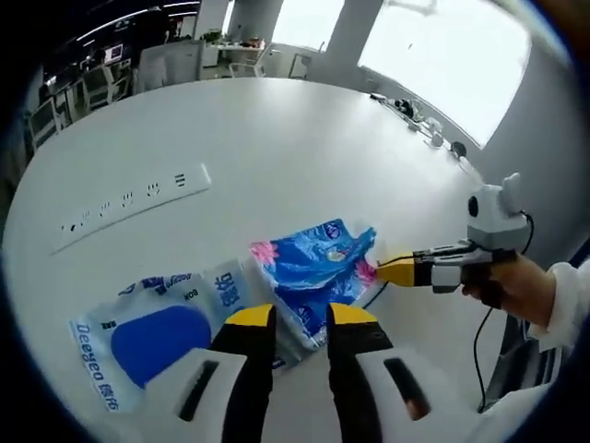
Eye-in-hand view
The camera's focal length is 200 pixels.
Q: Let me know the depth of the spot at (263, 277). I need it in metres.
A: Depth: 0.184 metres.
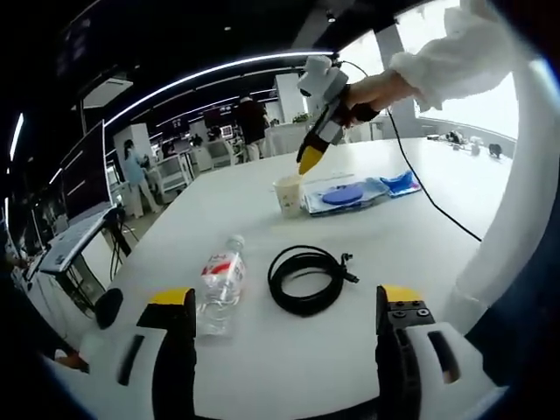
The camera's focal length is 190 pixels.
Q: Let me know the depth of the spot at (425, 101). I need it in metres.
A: Depth: 0.194 metres.
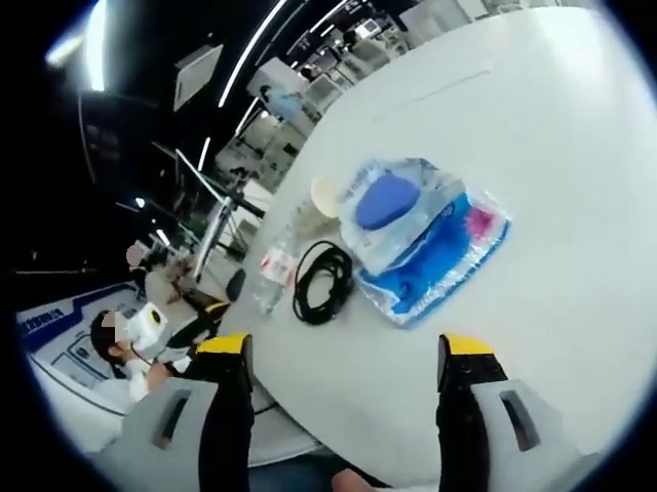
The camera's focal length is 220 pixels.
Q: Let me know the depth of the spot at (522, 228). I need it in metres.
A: Depth: 0.131 metres.
